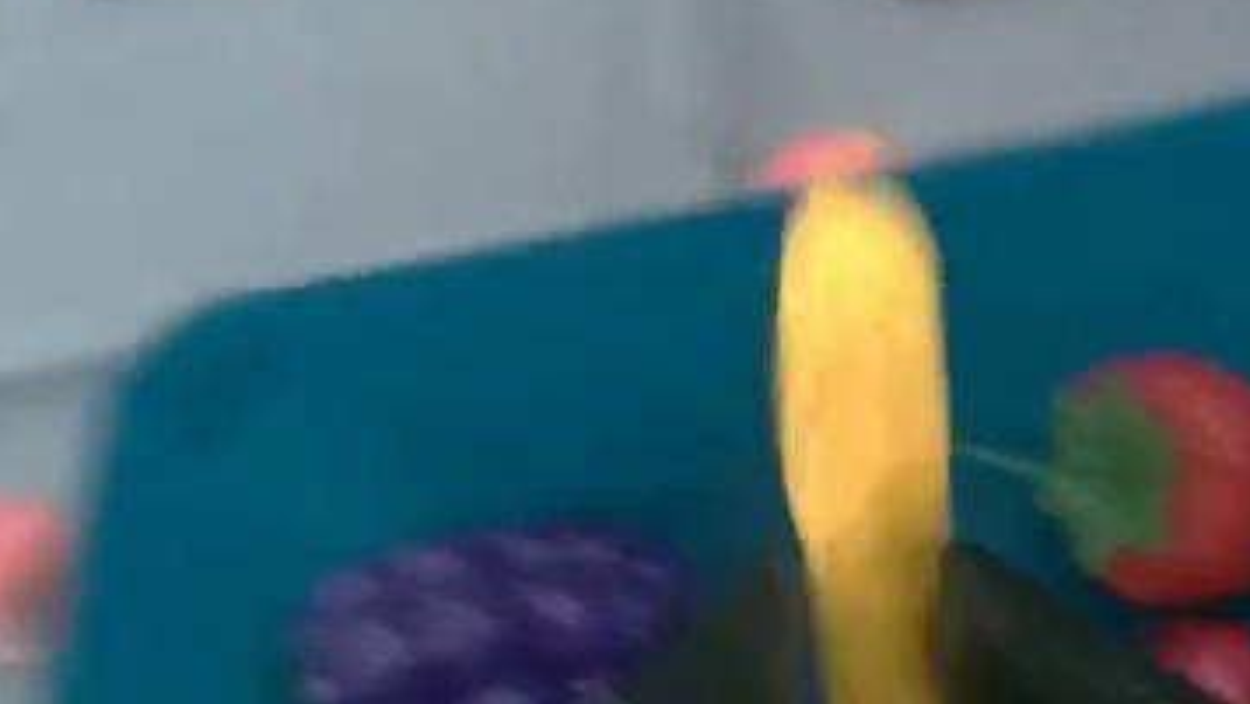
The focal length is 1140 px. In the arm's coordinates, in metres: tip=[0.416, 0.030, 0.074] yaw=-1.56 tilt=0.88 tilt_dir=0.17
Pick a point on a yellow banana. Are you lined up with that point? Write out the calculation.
Yellow banana: pixel (856, 544)
Going straight down, the gripper lands at: (866, 586)
Offset right in the picture ≈ 0.000 m
Offset up in the picture ≈ 0.001 m
Picture right, in the arm's axes = (cos(yaw), sin(yaw)) = (cos(-1.56), sin(-1.56)) = (0.011, -1.000)
Picture up, in the arm's axes = (-sin(yaw), cos(yaw)) = (1.000, 0.011)
Move = offset right × picture right + offset up × picture up = 0.000 × (0.011, -1.000) + 0.001 × (1.000, 0.011) = (0.001, 0.000) m
New position = tip + move = (0.416, 0.030) + (0.001, 0.000) = (0.417, 0.030) m
Distance to move = √(0.001² + 0.000²) = 0.001 m
Lined up (within 0.02 m)? 0.001 < 0.02, so yes
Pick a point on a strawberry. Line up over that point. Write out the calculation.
Strawberry: pixel (1181, 474)
Going straight down, the gripper lands at: (866, 586)
Offset right in the picture ≈ 0.041 m
Offset up in the picture ≈ 0.032 m
Picture right, in the arm's axes = (cos(yaw), sin(yaw)) = (cos(-1.56), sin(-1.56)) = (0.011, -1.000)
Picture up, in the arm's axes = (-sin(yaw), cos(yaw)) = (1.000, 0.011)
Move = offset right × picture right + offset up × picture up = 0.041 × (0.011, -1.000) + 0.032 × (1.000, 0.011) = (0.032, -0.041) m
New position = tip + move = (0.416, 0.030) + (0.032, -0.041) = (0.448, -0.011) m
Distance to move = √(0.032² + (-0.041)²) = 0.052 m
Lined up to begin with (within 0.02 m)? 0.052 ≥ 0.02, so no
